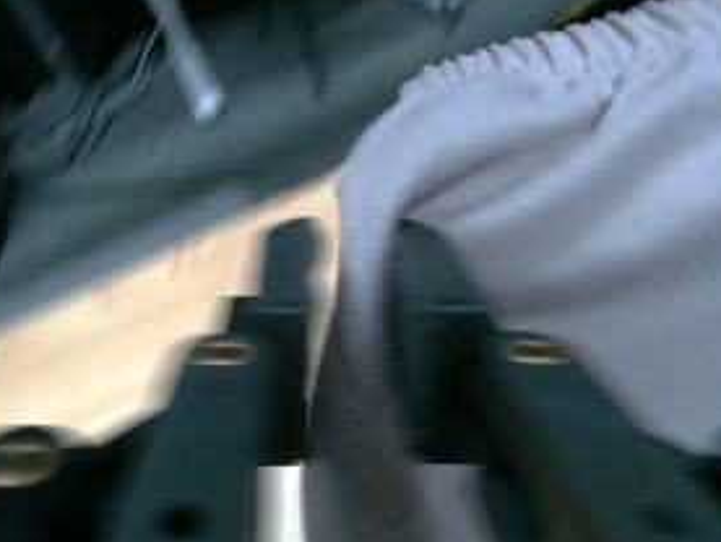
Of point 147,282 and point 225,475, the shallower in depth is point 225,475.
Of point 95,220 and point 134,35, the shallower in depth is point 95,220.
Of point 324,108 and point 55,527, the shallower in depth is point 55,527.
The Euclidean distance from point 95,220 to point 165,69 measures 2.3 ft.
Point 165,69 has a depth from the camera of 6.4 ft.
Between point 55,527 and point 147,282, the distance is 1.0 ft.
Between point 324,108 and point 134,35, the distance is 2.8 ft.
